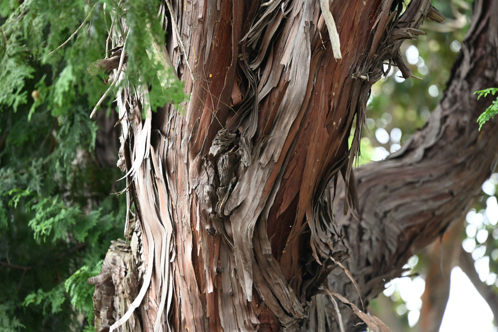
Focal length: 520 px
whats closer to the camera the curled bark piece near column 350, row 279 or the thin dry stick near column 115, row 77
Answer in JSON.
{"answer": "thin dry stick"}
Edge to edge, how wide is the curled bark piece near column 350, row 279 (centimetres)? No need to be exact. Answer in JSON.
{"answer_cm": 1}
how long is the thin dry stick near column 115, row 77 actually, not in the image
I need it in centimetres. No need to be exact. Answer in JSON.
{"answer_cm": 18}
